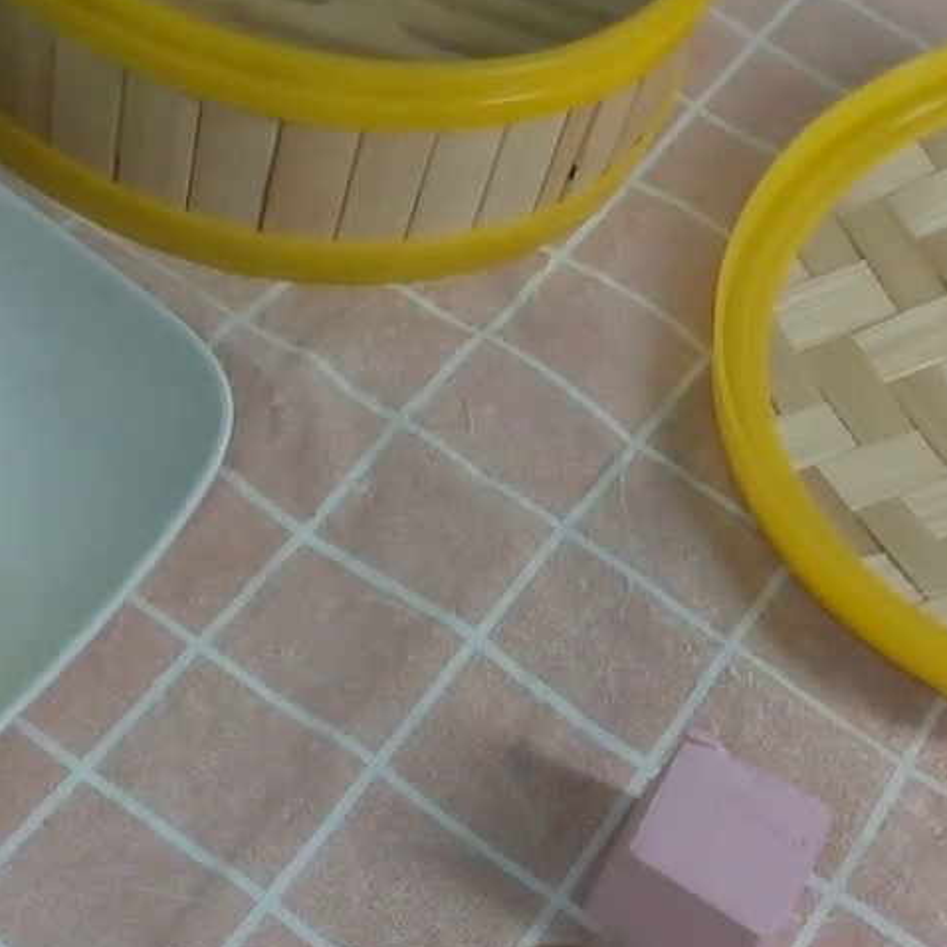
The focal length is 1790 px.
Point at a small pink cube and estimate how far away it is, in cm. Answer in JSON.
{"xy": [698, 886], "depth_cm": 35.4}
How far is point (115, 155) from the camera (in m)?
0.44
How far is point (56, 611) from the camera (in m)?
0.39
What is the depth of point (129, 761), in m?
0.38
